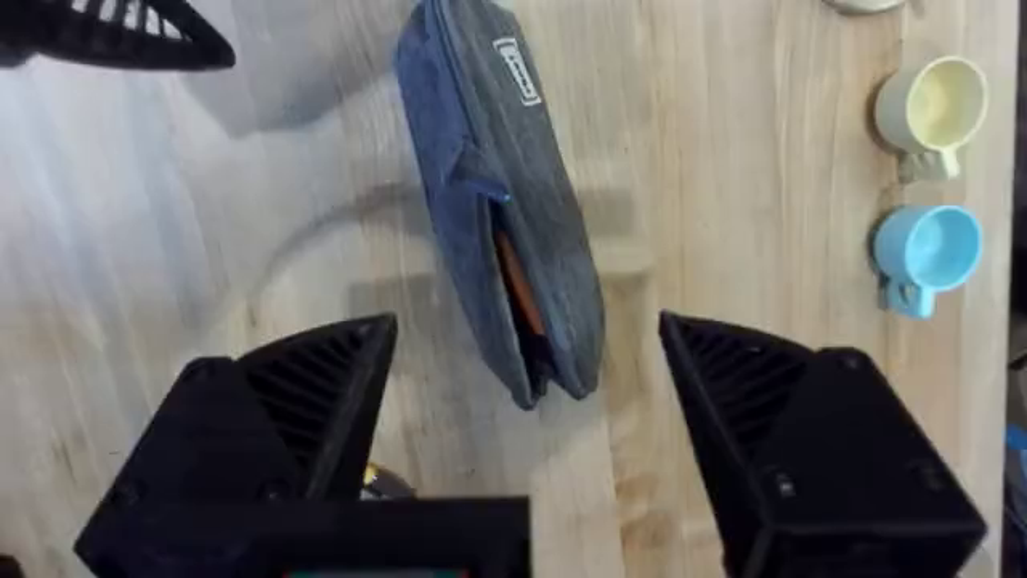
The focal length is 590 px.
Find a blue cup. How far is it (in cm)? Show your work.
Pixel: (923, 248)
Opposite edges: (925, 206), (925, 317)
Apparent size = 317 - 206 = 111 px
Physical size: about 7.1 cm
Distance from the camera = focal length * physical size / apparent size = 590 * 7.1 / 111 = 37.7 cm
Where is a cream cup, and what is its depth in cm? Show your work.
Pixel: (931, 103)
Opposite edges: (882, 81), (977, 130)
Apparent size = sqrt((977 - 882)^2 + (130 - 81)^2) = 107 px
Physical size: about 6.3 cm
Distance from the camera = focal length * physical size / apparent size = 590 * 6.3 / 107 = 34.7 cm
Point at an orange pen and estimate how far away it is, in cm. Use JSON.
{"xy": [517, 284], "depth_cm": 29.4}
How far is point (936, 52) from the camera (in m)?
0.391
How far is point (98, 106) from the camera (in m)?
0.326
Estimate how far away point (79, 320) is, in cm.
34.5
